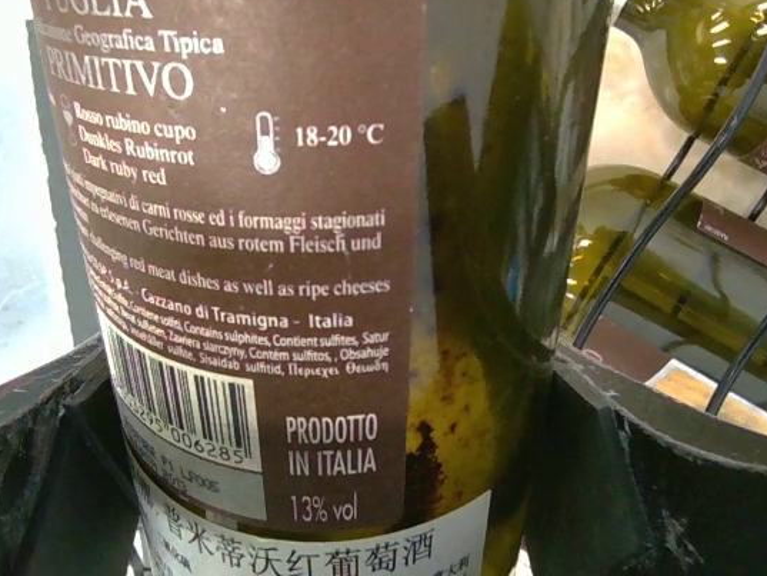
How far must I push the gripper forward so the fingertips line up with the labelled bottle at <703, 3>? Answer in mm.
about 111 millimeters
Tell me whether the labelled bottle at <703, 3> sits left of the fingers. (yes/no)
no
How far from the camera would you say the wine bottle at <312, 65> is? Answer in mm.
about 56 millimeters
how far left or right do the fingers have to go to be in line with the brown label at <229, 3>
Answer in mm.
left 7 millimeters
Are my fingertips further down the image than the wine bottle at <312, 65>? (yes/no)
yes
